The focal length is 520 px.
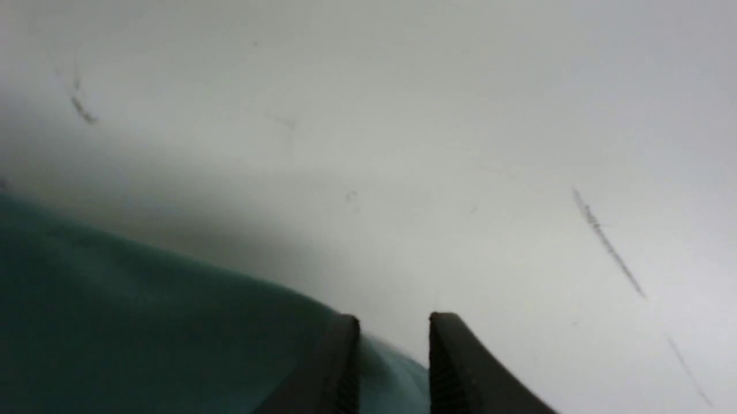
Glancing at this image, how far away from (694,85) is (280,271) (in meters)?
0.13

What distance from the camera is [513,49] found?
5.96 inches

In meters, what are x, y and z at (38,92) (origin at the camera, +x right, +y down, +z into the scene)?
(-0.092, -0.034, 0.142)

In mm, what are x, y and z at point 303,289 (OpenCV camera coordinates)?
(-22, 21, 151)

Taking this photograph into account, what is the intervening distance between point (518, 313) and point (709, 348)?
6.5 centimetres

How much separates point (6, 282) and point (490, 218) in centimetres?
13.5

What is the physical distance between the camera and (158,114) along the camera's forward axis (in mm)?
143

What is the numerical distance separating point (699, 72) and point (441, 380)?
0.12 meters

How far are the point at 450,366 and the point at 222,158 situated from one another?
89mm

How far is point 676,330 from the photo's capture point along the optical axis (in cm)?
16.5

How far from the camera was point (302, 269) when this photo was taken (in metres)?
0.15

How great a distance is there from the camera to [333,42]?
0.482 ft

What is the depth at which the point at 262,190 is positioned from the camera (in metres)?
0.15

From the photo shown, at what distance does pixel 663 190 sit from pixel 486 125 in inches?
2.22

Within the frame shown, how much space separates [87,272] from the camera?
0.475 feet

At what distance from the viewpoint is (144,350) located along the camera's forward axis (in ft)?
0.48

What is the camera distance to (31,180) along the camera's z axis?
0.14 meters

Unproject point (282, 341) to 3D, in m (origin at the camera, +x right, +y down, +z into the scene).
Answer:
(-0.028, 0.036, 0.151)
